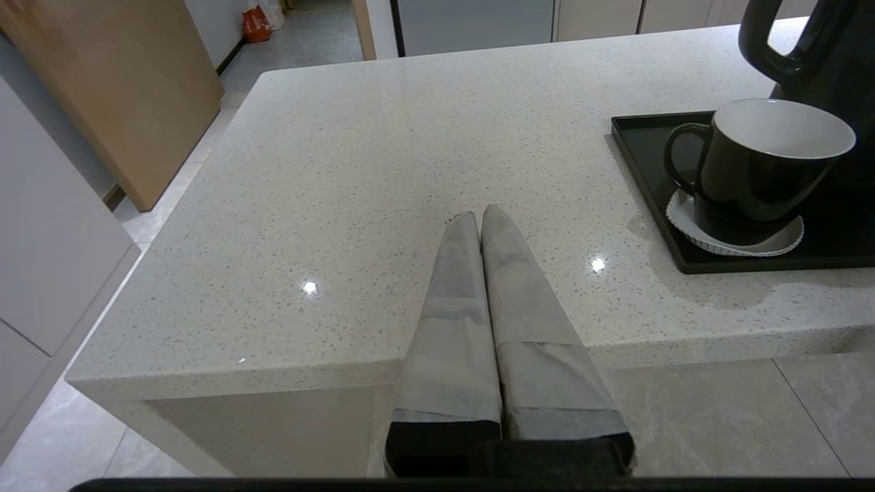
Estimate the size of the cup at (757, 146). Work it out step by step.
True span ≈ 10.4 cm
Endpoints: (732, 102), (796, 215)
Span in pixels = √((796 - 732)² + (215 - 102)²) = 130 px
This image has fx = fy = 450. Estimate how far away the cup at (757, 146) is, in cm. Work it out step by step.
Depth = focal length × true span / span in pixels = 450 × 10.4 / 130 = 36.0 cm
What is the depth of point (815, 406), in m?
1.026
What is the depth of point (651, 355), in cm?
35.2
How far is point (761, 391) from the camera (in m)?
1.061
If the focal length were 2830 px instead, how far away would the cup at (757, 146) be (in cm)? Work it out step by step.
Depth = focal length × true span / span in pixels = 2830 × 10.4 / 130 = 226.4 cm
